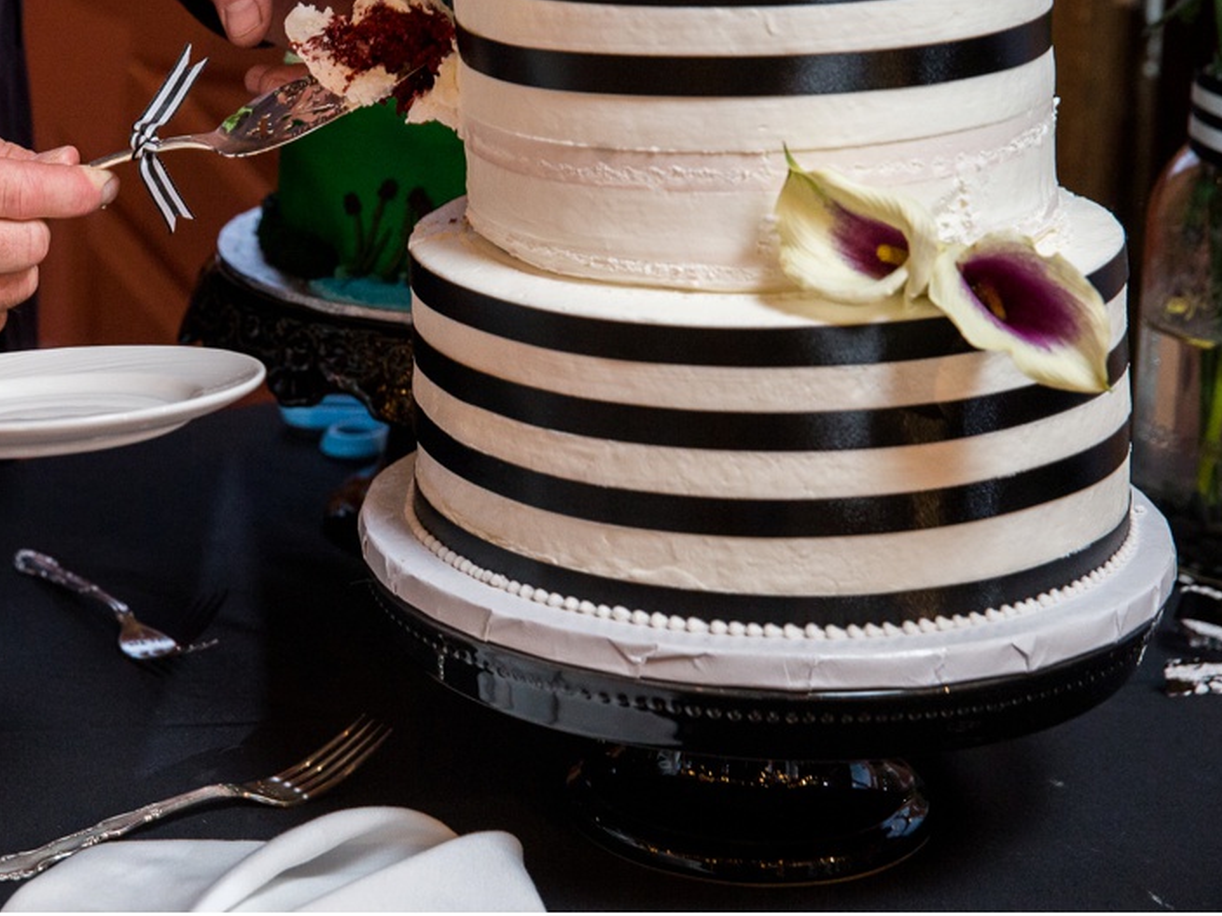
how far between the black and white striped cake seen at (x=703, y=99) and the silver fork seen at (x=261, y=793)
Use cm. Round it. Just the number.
30
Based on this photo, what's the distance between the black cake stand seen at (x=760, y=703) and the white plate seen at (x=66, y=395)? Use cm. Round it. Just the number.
32
